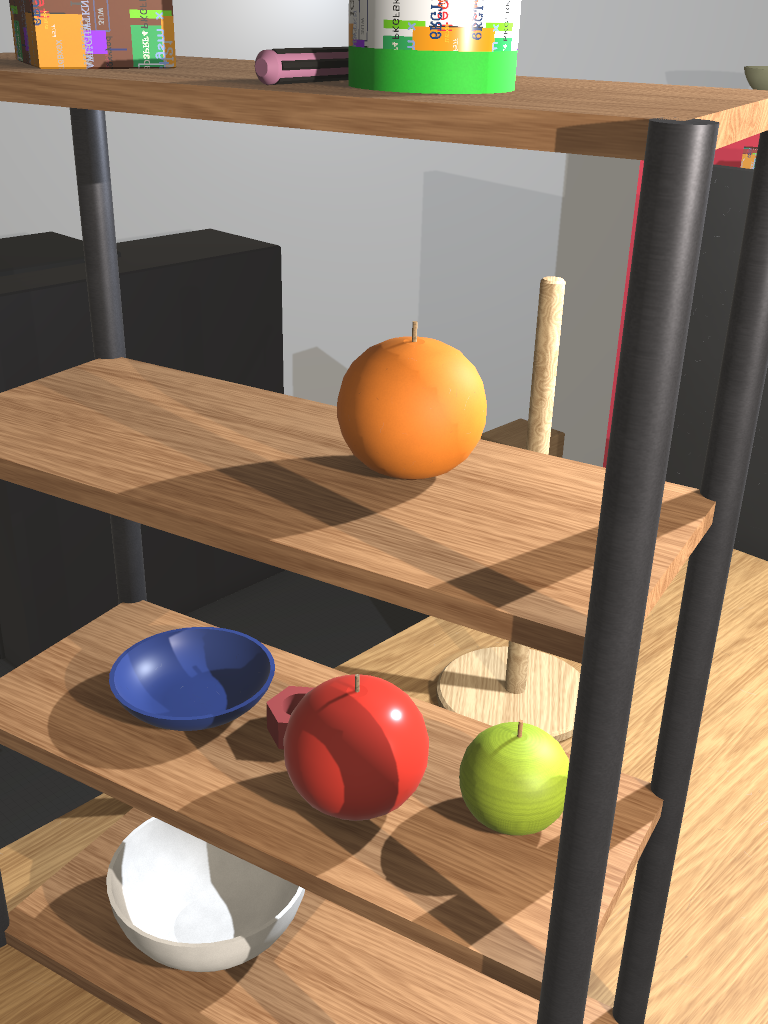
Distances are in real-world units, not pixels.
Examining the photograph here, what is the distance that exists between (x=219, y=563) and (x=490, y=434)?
34.00 inches

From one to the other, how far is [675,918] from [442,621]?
1.472 ft

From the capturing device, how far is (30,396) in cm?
65.1

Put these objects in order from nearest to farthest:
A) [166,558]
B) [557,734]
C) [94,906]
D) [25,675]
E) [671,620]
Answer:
1. [25,675]
2. [94,906]
3. [557,734]
4. [671,620]
5. [166,558]

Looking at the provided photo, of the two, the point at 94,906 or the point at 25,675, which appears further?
the point at 94,906

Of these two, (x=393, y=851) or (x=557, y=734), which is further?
(x=557, y=734)

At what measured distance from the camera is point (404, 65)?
0.40 metres

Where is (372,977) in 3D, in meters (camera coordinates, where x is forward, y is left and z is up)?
(0.733, 0.008, -0.322)

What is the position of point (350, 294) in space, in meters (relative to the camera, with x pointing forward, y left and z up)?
(2.937, 0.093, 0.603)

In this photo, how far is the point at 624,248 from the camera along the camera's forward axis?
303.1 cm

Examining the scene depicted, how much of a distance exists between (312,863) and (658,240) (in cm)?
38.0

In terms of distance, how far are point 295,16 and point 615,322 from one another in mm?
1231

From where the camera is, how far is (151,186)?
106.93 inches

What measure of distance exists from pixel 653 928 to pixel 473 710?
36.5 cm

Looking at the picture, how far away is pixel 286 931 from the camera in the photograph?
0.77m

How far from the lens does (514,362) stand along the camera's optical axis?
3.12 metres

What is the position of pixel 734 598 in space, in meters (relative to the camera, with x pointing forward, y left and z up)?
(1.242, -0.411, -0.101)

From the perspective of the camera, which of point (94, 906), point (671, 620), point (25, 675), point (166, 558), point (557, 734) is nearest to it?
point (25, 675)

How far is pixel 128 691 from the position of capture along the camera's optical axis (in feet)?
2.23

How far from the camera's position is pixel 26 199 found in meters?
2.67

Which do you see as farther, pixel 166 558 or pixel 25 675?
pixel 166 558

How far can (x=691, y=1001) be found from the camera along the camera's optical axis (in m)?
0.74

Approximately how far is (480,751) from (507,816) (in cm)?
3.7
